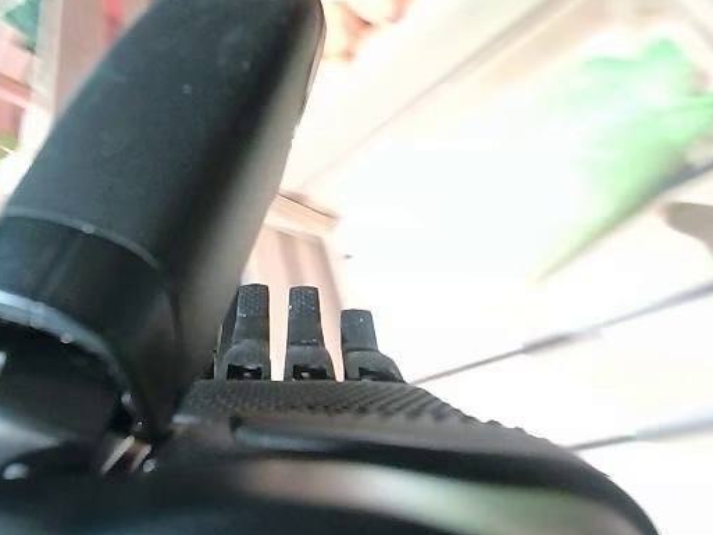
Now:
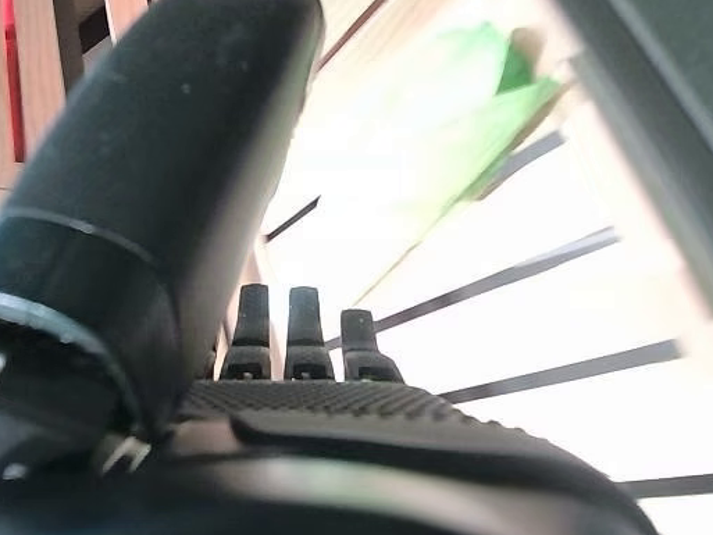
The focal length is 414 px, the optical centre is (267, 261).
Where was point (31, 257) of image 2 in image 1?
on the gripper
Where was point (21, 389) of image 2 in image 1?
on the gripper
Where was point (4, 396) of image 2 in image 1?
on the gripper
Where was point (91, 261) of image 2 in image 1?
on the gripper
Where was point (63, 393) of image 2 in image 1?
on the gripper
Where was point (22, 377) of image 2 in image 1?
on the gripper
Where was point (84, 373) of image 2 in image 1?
on the gripper
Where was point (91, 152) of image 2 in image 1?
on the gripper
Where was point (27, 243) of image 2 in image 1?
on the gripper
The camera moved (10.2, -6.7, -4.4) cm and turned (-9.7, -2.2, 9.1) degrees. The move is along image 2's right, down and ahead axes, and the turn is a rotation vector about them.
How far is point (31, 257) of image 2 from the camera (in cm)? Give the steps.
Match in image 1: it moves with the camera, so can't triangulate
Depth ~ 5.0 cm
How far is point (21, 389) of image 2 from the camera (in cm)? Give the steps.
Match in image 1: it moves with the camera, so can't triangulate
Depth ~ 5.1 cm
